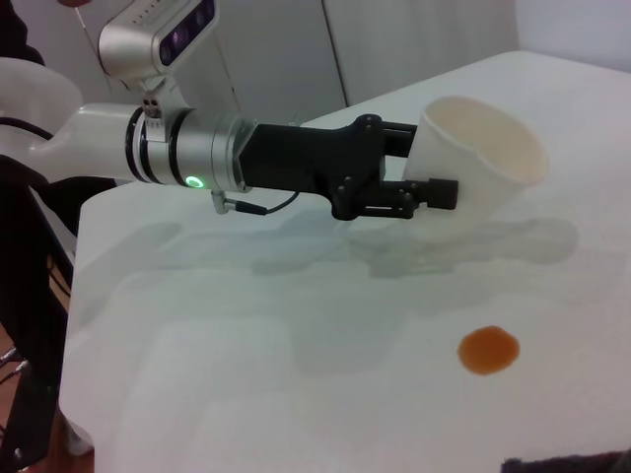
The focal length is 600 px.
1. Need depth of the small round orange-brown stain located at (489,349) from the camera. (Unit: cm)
approximately 33.3 centimetres
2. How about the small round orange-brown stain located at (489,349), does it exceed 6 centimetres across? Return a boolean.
false
